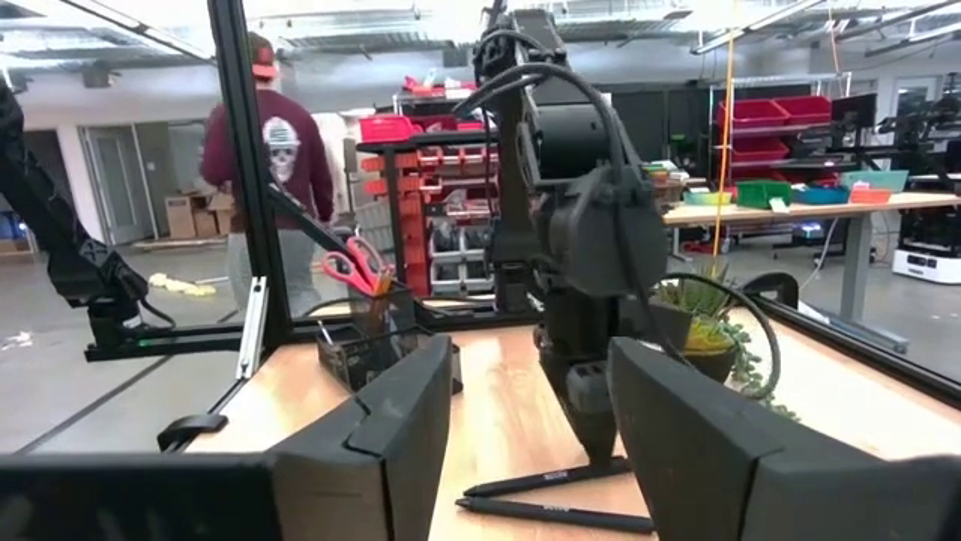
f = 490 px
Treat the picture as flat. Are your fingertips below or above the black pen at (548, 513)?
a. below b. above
b
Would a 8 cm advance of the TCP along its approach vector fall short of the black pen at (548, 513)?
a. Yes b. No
a
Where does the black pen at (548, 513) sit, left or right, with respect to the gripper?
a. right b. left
a
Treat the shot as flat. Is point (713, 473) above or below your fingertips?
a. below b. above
a
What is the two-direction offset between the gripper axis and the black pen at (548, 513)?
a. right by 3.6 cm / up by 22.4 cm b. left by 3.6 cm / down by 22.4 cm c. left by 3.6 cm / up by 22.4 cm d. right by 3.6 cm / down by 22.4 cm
d
